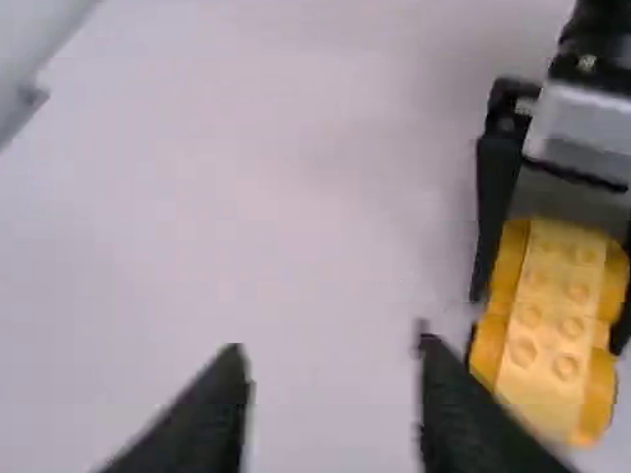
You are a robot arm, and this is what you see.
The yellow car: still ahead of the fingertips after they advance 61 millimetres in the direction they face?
yep
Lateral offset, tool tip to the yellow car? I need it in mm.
91 millimetres right
